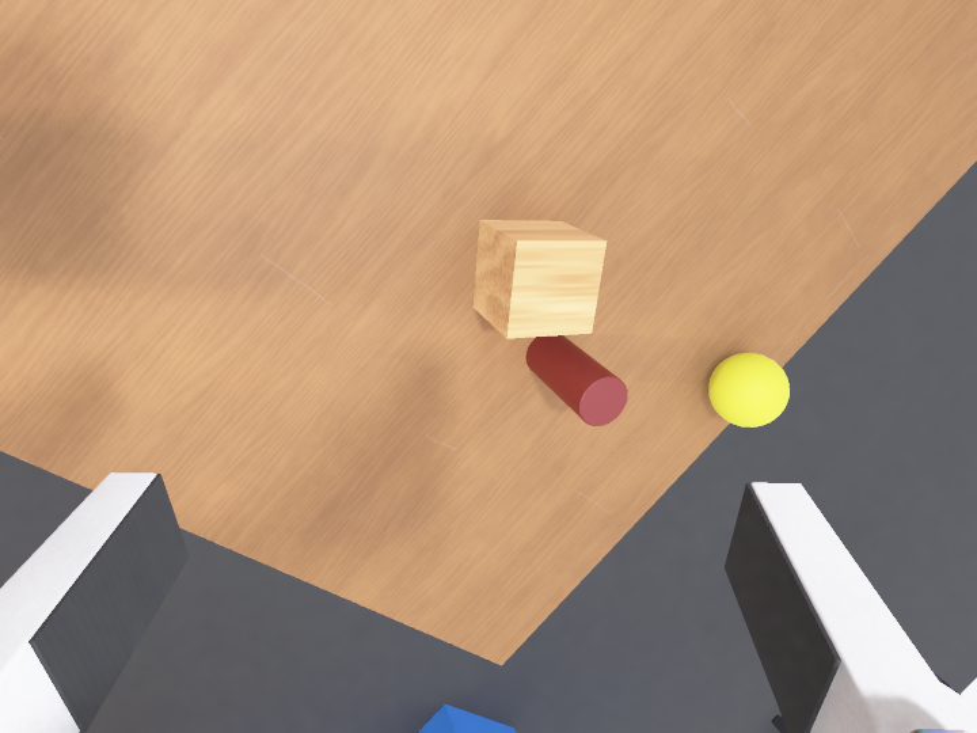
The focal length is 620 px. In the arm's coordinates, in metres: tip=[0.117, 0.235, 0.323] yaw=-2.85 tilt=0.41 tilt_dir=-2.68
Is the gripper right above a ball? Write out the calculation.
Ball: pixel (749, 390)
Where the gripper would land: (302, 231)
Gap right in the picture ≈ 0.289 m
Gap up in the picture ≈ -0.132 m
Picture right, in the arm's axes = (cos(yaw), sin(yaw)) = (cos(-2.85), sin(-2.85)) = (-0.958, -0.287)
Picture up, in the arm's axes = (-sin(yaw), cos(yaw)) = (0.287, -0.958)
Move = gap right × picture right + gap up × picture up = 0.289 × (-0.958, -0.287) + (-0.132) × (0.287, -0.958) = (-0.315, 0.044) m
Target = tip + move = (0.117, 0.235) + (-0.315, 0.044) = (-0.198, 0.279) m
Length of the move = √((-0.315)² + 0.044²) = 0.318 m
Lined up (within 0.02 m)? 0.318 ≥ 0.02, so no
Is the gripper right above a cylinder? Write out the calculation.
Cylinder: pixel (577, 379)
Where the gripper would land: (302, 231)
Gap right in the picture ≈ 0.138 m
Gap up in the picture ≈ -0.086 m
Picture right, in the arm's axes = (cos(yaw), sin(yaw)) = (cos(-2.85), sin(-2.85)) = (-0.958, -0.287)
Picture up, in the arm's axes = (-sin(yaw), cos(yaw)) = (0.287, -0.958)
Move = gap right × picture right + gap up × picture up = 0.138 × (-0.958, -0.287) + (-0.086) × (0.287, -0.958) = (-0.157, 0.043) m
Target = tip + move = (0.117, 0.235) + (-0.157, 0.043) = (-0.040, 0.278) m
Length of the move = √((-0.157)² + 0.043²) = 0.163 m
Lined up (within 0.02 m)? 0.163 ≥ 0.02, so no
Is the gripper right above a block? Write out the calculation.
Block: pixel (538, 277)
Where the gripper would land: (302, 231)
Gap right in the picture ≈ 0.114 m
Gap up in the picture ≈ -0.024 m
Picture right, in the arm's axes = (cos(yaw), sin(yaw)) = (cos(-2.85), sin(-2.85)) = (-0.958, -0.287)
Picture up, in the arm's axes = (-sin(yaw), cos(yaw)) = (0.287, -0.958)
Move = gap right × picture right + gap up × picture up = 0.114 × (-0.958, -0.287) + (-0.024) × (0.287, -0.958) = (-0.116, -0.010) m
Target = tip + move = (0.117, 0.235) + (-0.116, -0.010) = (0.001, 0.225) m
Length of the move = √((-0.116)² + (-0.010)²) = 0.116 m
Lined up (within 0.02 m)? 0.116 ≥ 0.02, so no
